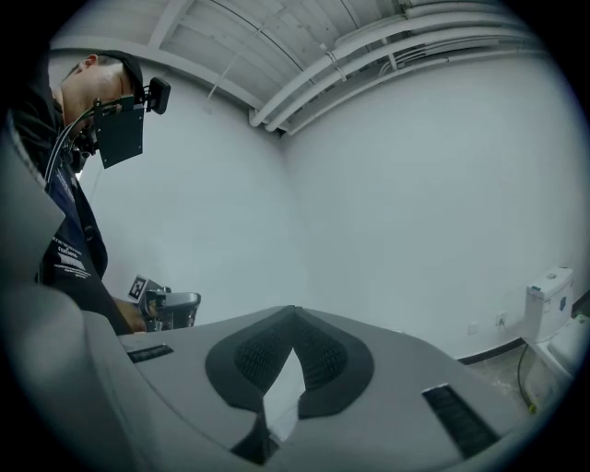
Of the surface at (x=282, y=156) and the surface at (x=220, y=252), the one with the larger depth is the surface at (x=282, y=156).
The surface at (x=344, y=271) has a depth from the camera of 50.9 inches.
The z-distance from the camera to the surface at (x=190, y=151) is 30.2 inches.
For the surface at (x=298, y=235) versus the surface at (x=280, y=293), the deeper object is the surface at (x=298, y=235).
The surface at (x=393, y=159) sits 39.9 inches from the camera.
The segment joining the surface at (x=298, y=235) and the surface at (x=282, y=156) has a length of 45.4 inches.
The direct distance between the surface at (x=280, y=293) and the surface at (x=190, y=151) works out to 49.6 inches.
